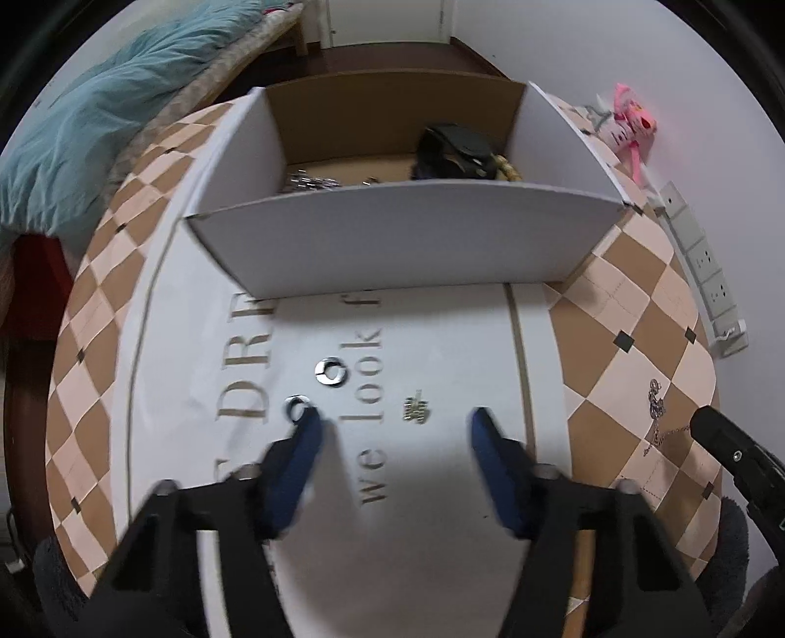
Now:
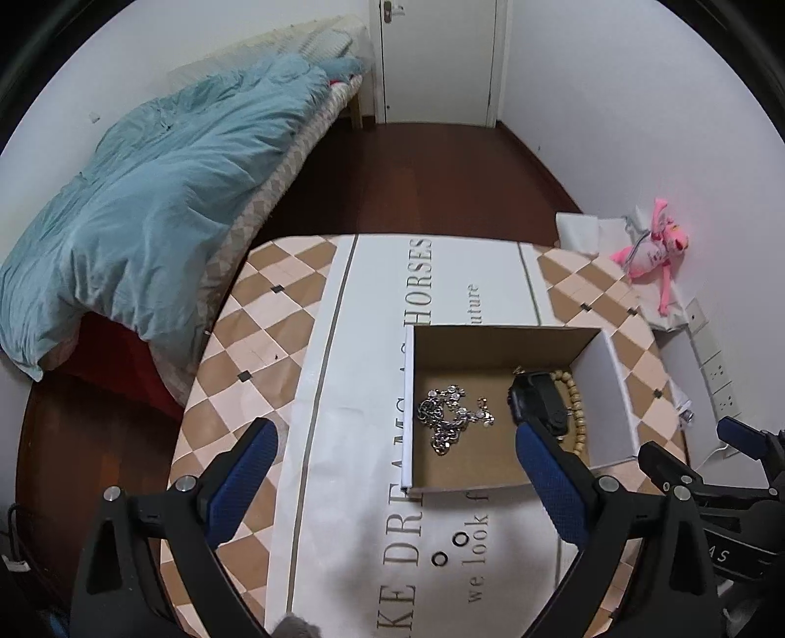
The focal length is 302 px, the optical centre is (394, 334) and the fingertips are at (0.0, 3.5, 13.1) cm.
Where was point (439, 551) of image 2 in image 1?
[297, 395]
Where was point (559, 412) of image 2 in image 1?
[468, 142]
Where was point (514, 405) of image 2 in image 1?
[417, 177]
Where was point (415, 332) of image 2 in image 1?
[267, 92]
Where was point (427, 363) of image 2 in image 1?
[295, 151]
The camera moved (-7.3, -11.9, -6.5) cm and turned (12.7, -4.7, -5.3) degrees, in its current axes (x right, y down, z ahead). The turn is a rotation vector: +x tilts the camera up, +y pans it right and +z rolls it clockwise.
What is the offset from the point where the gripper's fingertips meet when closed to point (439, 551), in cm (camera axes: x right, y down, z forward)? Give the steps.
Match in image 1: (297, 395)
Lens distortion: too large to triangulate
Depth ≈ 19.2 cm
Right of the camera ≈ 3.6 cm
Down from the camera ≈ 17.3 cm
Offset = (right, down, depth) − fingertips = (3.6, 17.3, 19.2) − (0.0, 3.5, 13.1) = (3.6, 13.8, 6.1) cm
Between the fingers? no
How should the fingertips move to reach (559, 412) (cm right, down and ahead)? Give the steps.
Match in image 1: (468, 142)
Lens distortion: too large to triangulate
Depth ≈ 20.0 cm
Right of the camera ≈ 12.6 cm
Down from the camera ≈ 5.9 cm
Offset = (right, down, depth) − fingertips = (12.6, 5.9, 20.0) − (0.0, 3.5, 13.1) = (12.6, 2.4, 6.9) cm
Between the fingers? no
